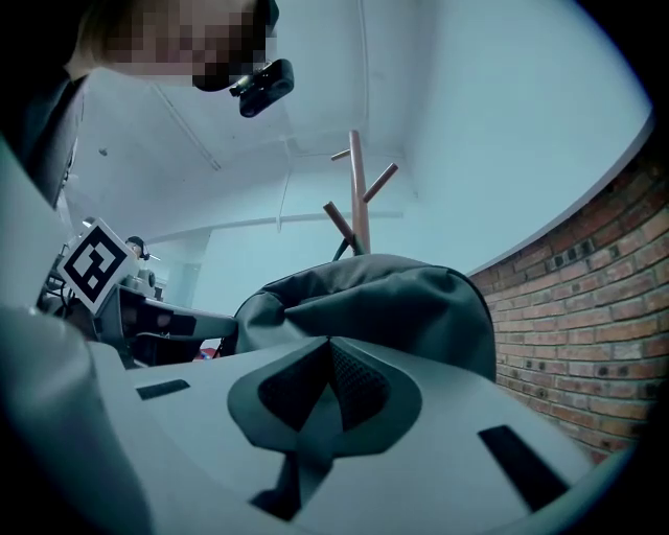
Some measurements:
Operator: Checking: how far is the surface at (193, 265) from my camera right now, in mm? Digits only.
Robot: 1784
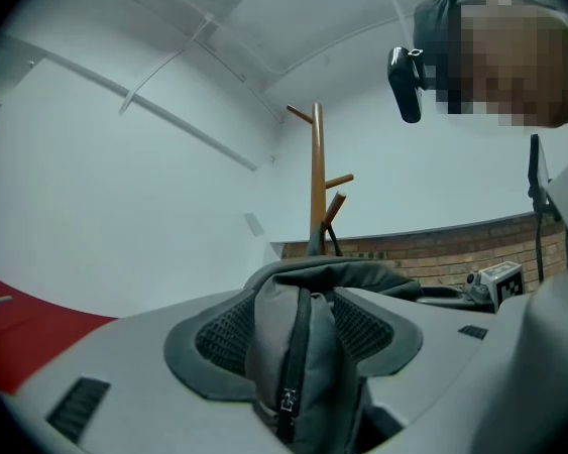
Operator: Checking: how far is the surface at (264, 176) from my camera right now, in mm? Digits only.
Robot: 1559
